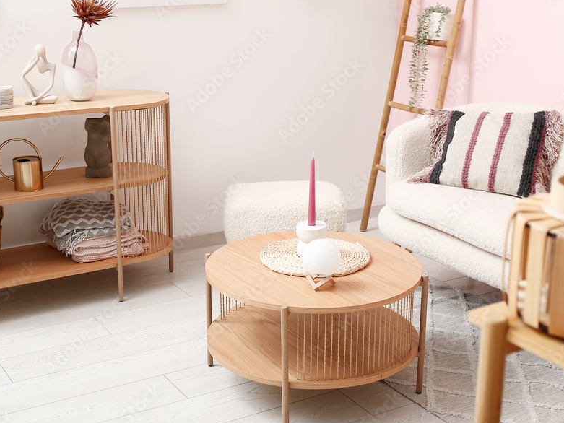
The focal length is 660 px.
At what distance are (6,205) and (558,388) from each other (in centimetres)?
238

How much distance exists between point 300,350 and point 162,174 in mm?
1228

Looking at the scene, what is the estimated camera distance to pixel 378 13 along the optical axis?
12.4 ft

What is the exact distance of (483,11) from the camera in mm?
3336

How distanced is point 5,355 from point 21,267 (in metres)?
0.49

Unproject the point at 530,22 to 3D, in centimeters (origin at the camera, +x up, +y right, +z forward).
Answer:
(87, 115, 309)

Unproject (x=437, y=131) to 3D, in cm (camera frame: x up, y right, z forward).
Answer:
(36, 69, 293)

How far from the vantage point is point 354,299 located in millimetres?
1884

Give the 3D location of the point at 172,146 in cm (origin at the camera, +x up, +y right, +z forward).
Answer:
(33, -55, 331)

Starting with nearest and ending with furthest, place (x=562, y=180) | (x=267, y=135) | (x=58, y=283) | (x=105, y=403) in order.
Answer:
(x=562, y=180)
(x=105, y=403)
(x=58, y=283)
(x=267, y=135)

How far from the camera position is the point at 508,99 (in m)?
3.28

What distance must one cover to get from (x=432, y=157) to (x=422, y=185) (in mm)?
182

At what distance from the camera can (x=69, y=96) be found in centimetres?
276

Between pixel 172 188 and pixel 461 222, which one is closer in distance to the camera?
pixel 461 222

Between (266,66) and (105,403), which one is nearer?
(105,403)

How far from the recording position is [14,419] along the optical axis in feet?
6.48

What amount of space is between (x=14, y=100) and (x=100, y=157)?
42 cm

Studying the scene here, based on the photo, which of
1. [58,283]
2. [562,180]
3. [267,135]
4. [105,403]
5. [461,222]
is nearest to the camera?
[562,180]

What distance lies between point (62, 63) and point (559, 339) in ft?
7.89

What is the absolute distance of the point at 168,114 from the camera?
294cm

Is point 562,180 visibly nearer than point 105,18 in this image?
Yes

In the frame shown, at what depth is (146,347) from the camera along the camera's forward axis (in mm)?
2436

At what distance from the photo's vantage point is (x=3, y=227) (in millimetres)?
2979
